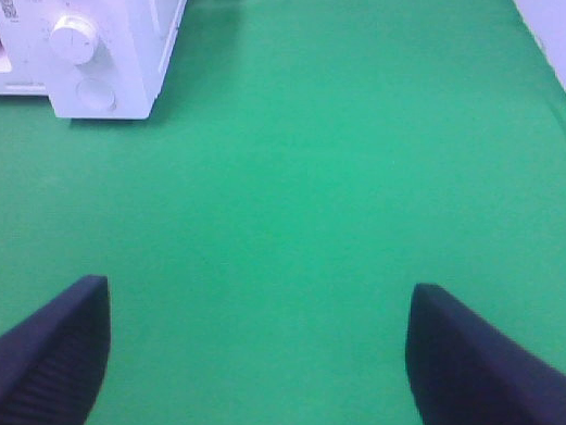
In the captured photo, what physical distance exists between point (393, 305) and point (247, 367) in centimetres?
11.4

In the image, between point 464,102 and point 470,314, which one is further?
point 464,102

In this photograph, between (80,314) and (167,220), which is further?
(167,220)

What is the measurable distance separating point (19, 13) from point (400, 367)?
0.41m

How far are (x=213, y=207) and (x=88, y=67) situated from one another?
0.17 m

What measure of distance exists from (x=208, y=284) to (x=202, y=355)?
2.22 inches

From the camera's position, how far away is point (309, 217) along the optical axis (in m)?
0.45

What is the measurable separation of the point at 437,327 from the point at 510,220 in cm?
37.8

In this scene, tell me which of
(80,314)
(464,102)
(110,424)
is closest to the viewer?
(80,314)

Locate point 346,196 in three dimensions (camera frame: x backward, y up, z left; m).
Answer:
(-0.470, 0.014, -0.054)

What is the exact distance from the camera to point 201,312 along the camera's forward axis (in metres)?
0.40

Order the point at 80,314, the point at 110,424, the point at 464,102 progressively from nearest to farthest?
the point at 80,314 → the point at 110,424 → the point at 464,102

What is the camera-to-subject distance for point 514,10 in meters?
0.66

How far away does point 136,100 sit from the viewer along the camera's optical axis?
508 mm

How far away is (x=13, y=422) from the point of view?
0.07m

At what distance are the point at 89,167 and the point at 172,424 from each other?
0.25m

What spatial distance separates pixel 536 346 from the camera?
1.253 feet

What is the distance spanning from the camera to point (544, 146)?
510 millimetres

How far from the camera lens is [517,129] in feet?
1.72

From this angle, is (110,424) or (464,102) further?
(464,102)

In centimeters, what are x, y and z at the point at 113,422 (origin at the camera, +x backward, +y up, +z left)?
(-35.0, -13.1, 10.7)

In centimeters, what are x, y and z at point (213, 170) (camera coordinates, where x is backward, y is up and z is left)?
(-49.1, 3.9, 6.3)

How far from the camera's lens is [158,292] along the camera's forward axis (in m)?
0.41
